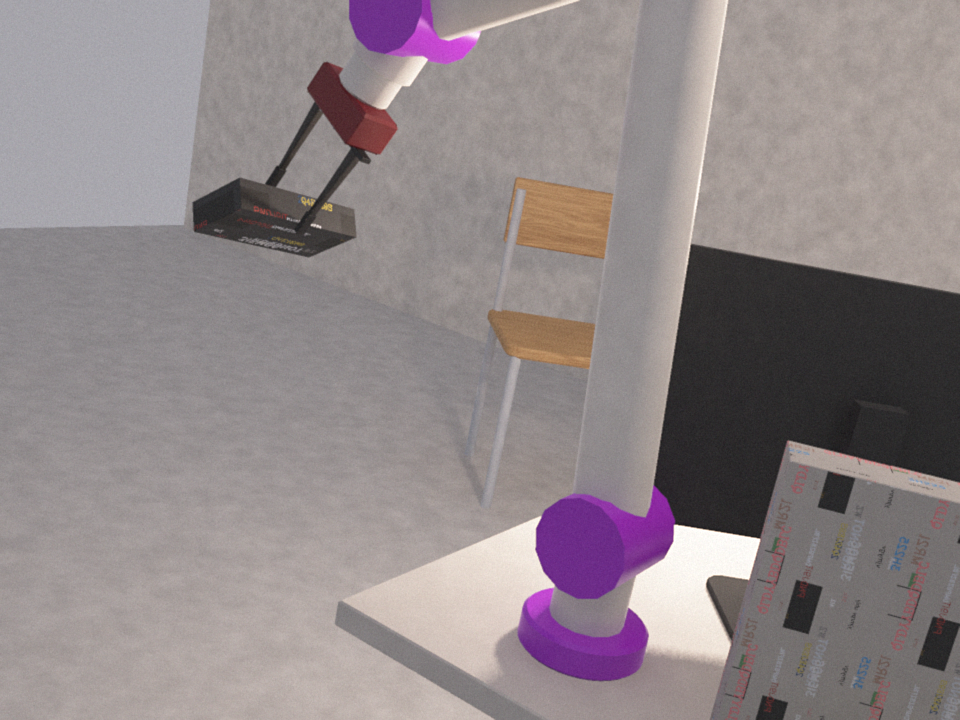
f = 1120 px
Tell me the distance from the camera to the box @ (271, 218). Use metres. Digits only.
1.3
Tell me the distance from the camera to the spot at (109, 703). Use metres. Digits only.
1.9
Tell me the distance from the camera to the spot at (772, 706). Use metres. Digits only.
1.0
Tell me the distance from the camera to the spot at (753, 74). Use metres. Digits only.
3.9
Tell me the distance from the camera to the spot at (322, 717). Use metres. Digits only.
2.0
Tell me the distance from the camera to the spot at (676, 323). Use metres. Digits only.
1.1
